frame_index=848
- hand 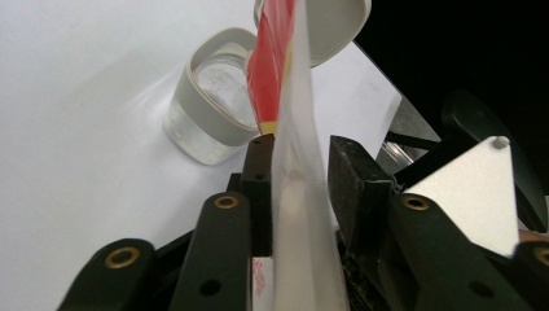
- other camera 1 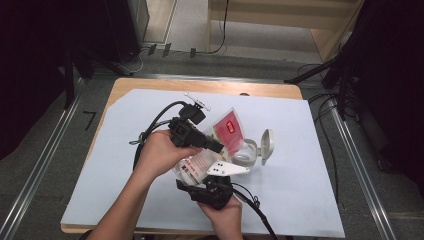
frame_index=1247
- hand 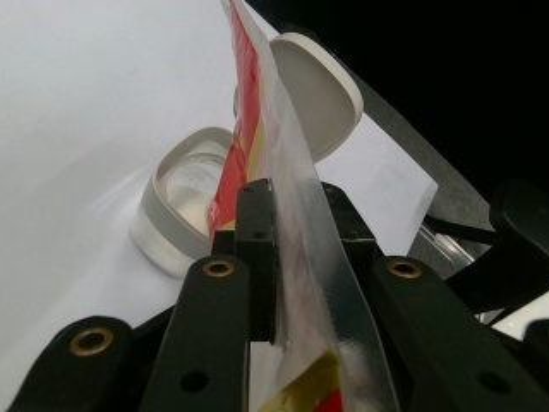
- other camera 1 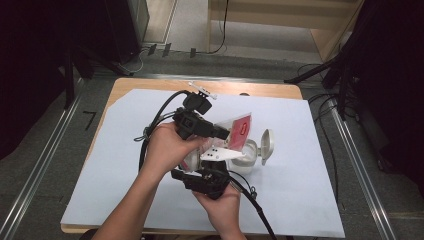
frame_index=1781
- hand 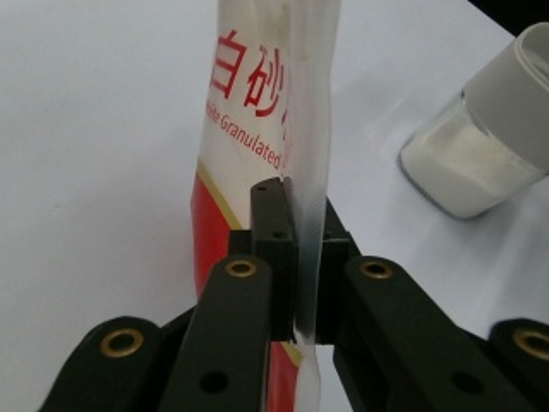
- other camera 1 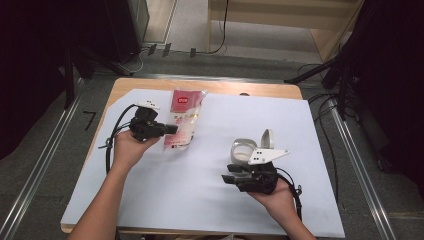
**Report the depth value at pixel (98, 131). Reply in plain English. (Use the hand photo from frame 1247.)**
0.314m.

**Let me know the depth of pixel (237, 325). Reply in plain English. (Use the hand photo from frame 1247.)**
Close to 0.061m.

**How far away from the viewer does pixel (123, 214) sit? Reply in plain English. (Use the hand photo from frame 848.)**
0.232m from the camera.

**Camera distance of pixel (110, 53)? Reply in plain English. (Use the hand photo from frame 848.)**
The depth is 0.263m.

